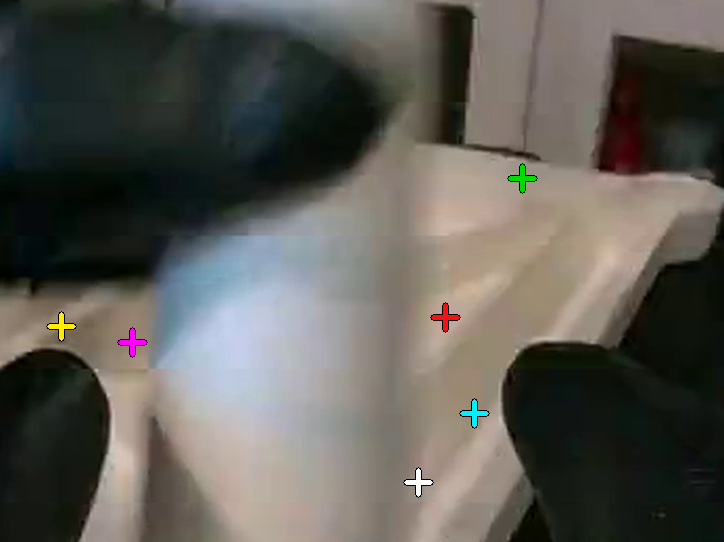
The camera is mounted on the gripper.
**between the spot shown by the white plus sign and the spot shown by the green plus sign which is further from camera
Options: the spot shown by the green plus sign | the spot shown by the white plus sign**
the spot shown by the green plus sign

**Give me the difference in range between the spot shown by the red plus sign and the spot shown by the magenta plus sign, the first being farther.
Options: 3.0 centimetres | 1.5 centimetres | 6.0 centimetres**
6.0 centimetres

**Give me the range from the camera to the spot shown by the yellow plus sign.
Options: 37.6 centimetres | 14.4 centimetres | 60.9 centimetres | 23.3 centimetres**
37.6 centimetres

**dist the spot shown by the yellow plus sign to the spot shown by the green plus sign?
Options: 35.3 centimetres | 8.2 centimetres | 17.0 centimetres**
35.3 centimetres

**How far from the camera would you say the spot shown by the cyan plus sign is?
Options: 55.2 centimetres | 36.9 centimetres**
36.9 centimetres

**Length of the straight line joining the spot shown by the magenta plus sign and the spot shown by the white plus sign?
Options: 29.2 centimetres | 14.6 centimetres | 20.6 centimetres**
14.6 centimetres

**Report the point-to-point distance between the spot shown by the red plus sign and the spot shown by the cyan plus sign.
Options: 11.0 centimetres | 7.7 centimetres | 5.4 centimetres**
7.7 centimetres

